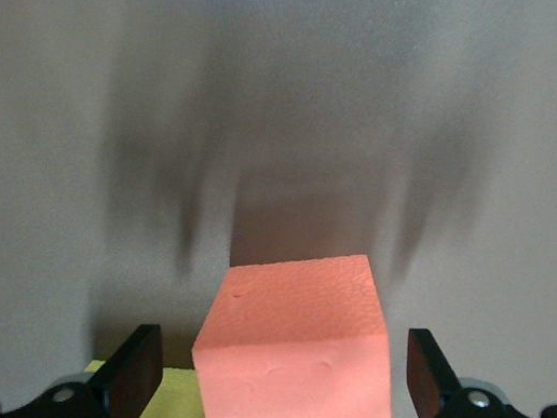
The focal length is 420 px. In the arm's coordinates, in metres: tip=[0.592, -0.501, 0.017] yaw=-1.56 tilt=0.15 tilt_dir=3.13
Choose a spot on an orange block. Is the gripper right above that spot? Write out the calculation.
Orange block: at (293, 349)
Where the gripper would land: (285, 349)
Gap right in the image ≈ 0.005 m
Gap up in the image ≈ 0.027 m
Image right, in the arm's axes = (cos(yaw), sin(yaw)) = (cos(-1.56), sin(-1.56)) = (0.011, -1.000)
Image up, in the arm's axes = (-sin(yaw), cos(yaw)) = (1.000, 0.011)
Move = gap right × image right + gap up × image up = 0.005 × (0.011, -1.000) + 0.027 × (1.000, 0.011) = (0.027, -0.005) m
Goal = tip + move = (0.592, -0.501) + (0.027, -0.005) = (0.619, -0.506) m
Length of the move = √(0.027² + (-0.005)²) = 0.027 m
Lined up (within 0.02 m)? 0.027 ≥ 0.02, so no
